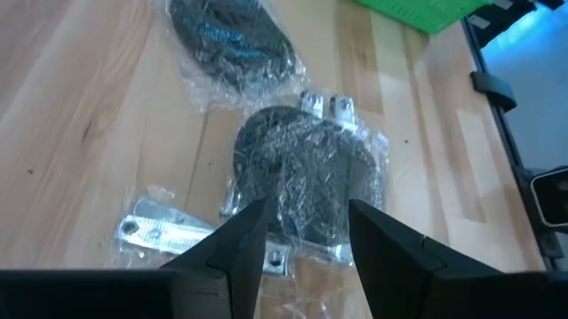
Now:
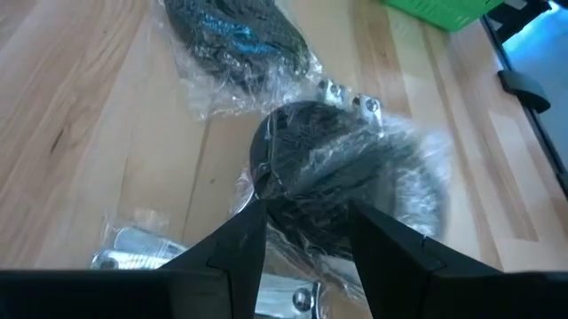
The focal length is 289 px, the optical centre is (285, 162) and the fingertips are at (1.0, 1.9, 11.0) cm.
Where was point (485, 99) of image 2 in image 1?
[455, 98]
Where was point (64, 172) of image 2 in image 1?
[93, 156]
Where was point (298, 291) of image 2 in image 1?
[273, 251]
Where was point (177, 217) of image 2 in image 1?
[181, 192]
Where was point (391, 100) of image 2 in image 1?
[366, 98]
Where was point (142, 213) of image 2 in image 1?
[154, 189]
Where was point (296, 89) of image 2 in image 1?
[281, 88]
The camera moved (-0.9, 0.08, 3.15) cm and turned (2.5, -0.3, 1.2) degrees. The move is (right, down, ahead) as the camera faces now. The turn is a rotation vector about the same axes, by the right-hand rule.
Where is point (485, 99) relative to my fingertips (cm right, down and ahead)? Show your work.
Match in image 1: (455, 98)
Lens distortion: small
With the camera's turn undone = (455, 98) rotated by (-2.5, 0.3, -1.2) degrees = (454, 107)
Parallax in x = 454 − 485 = -31 px
Pixels from centre = 454 − 285 = 169 px
Depth = (focal length × move right − pixels from centre × move ahead) ÷ parallax = (289 × (-0.9) − 169 × 3.15) ÷ (-31) = (-260.1 − 532.35) ÷ (-31) = -792.45 ÷ (-31) = 25.6 cm
Right of the camera ≈ 17.9 cm
Down from the camera ≈ -5.6 cm
Offset = (right, down, depth) − fingertips = (17.9, -5.6, 25.6) − (1.0, 1.9, 11.0) = (16.9, -7.5, 14.6) cm
Between the fingers? no
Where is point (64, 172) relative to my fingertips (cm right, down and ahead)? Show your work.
Match in image 1: (93, 156)
Lens distortion: small
With the camera's turn undone = (93, 156) rotated by (-2.5, 0.3, -1.2) degrees = (95, 173)
Parallax in x = 95 − 64 = 31 px
Pixels from centre = 95 − 285 = -190 px
Depth = (focal length × move right − pixels from centre × move ahead) ÷ parallax = (289 × (-0.9) − (-190) × 3.15) ÷ 31 = (-260.1 − (-598.5)) ÷ 31 = 338.4 ÷ 31 = 10.9 cm
Right of the camera ≈ -8.5 cm
Down from the camera ≈ 0.4 cm
Offset = (right, down, depth) − fingertips = (-8.5, 0.4, 10.9) − (1.0, 1.9, 11.0) = (-9.5, -1.5, -0.1) cm
Between the fingers? no
